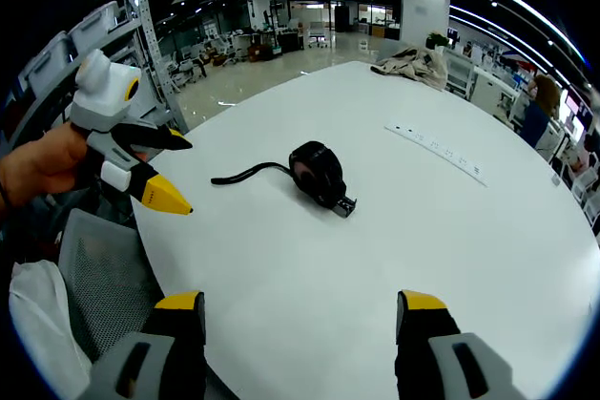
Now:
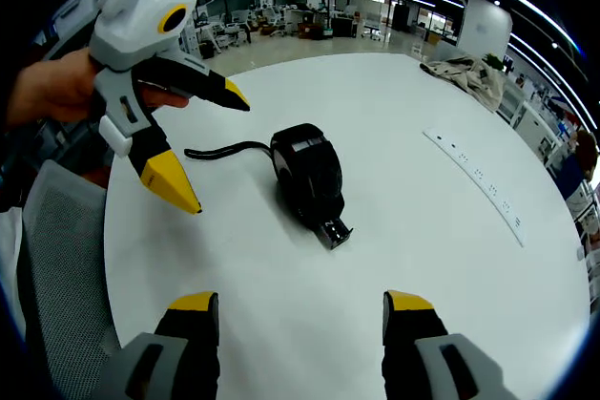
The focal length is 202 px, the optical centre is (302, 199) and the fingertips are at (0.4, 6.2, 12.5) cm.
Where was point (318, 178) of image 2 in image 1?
[330, 171]
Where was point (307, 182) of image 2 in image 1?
[324, 176]
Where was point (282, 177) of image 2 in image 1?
[303, 178]
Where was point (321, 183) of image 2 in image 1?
[332, 175]
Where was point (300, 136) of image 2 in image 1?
[312, 149]
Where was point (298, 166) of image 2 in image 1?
[316, 168]
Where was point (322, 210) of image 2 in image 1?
[335, 192]
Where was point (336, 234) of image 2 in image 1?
[346, 206]
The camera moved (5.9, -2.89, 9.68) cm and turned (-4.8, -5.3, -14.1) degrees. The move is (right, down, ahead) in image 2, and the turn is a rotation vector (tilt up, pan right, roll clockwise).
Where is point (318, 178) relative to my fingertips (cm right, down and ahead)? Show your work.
In image 1: (330, 171)
Lens distortion: small
Without the rotation = (330, 171) rotated by (4.8, 5.3, 14.1) degrees = (358, 163)
Parallax in x = 358 - 318 = 40 px
Pixels from centre = 358 - 302 = 56 px
Depth = (focal length · move right - pixels from centre · move ahead) / parallax = (202 · 5.9 - 56 · 9.68) / 40 = (1191.8 - 542.08) / 40 = 649.72 / 40 = 16.2 cm
Right of the camera = (x - centre x) · depth / focal length = (318 - 302) · 16.2 / 202 = 1.3 cm
Down from the camera = (y - centre y) · depth / focal length = (178 - 199) · 16.2 / 202 = -1.7 cm
Offset = (right, down, depth) - fingertips = (1.3, -1.7, 16.2) - (0.4, 6.2, 12.5) = (0.9, -7.9, 3.7) cm
Between the fingers? no
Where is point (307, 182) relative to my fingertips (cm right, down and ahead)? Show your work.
In image 1: (324, 176)
Lens distortion: small
Without the rotation = (324, 176) rotated by (4.8, 5.3, 14.1) degrees = (351, 167)
Parallax in x = 351 - 307 = 44 px
Pixels from centre = 351 - 302 = 49 px
Depth = (focal length · move right - pixels from centre · move ahead) / parallax = (202 · 5.9 - 49 · 9.68) / 44 = (1191.8 - 474.32) / 44 = 717.48 / 44 = 16.3 cm
Right of the camera = (x - centre x) · depth / focal length = (307 - 302) · 16.3 / 202 = 0.4 cm
Down from the camera = (y - centre y) · depth / focal length = (182 - 199) · 16.3 / 202 = -1.4 cm
Offset = (right, down, depth) - fingertips = (0.4, -1.4, 16.3) - (0.4, 6.2, 12.5) = (0.0, -7.6, 3.8) cm
Between the fingers? no
